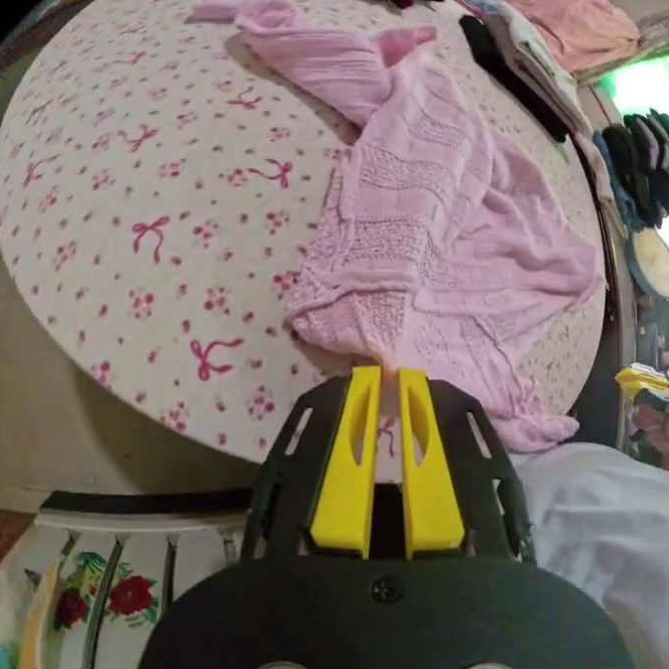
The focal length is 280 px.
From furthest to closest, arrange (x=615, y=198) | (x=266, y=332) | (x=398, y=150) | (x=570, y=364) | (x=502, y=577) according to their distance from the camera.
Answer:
(x=615, y=198) > (x=570, y=364) > (x=398, y=150) > (x=266, y=332) > (x=502, y=577)

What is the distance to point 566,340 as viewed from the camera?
34.8cm

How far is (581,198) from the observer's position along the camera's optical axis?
19.77 inches

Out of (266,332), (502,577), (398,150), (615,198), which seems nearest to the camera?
(502,577)

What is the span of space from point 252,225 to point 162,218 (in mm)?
60

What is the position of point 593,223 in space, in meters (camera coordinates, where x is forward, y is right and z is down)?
(0.522, 0.680, -0.341)

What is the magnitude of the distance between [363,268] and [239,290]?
81mm

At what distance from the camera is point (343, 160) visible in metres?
0.21

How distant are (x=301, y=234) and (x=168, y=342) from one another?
0.362ft

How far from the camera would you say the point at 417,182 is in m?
0.20

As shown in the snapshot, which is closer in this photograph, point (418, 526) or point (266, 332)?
point (418, 526)

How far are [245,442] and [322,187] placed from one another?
0.612ft

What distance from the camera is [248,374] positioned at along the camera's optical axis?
16.9 centimetres

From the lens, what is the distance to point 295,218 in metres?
0.19

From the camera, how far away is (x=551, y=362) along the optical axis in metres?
0.32

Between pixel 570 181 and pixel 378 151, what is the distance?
0.65 meters

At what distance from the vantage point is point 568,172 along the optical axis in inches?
19.12

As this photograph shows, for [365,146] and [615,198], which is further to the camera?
[615,198]

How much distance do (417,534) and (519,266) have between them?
319 millimetres

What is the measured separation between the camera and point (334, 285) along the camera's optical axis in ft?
0.61

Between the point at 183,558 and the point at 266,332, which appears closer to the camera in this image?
the point at 266,332

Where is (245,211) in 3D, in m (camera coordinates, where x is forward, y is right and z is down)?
(0.179, -0.061, -0.082)

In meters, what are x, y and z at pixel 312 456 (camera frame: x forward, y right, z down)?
(0.079, -0.008, 0.036)
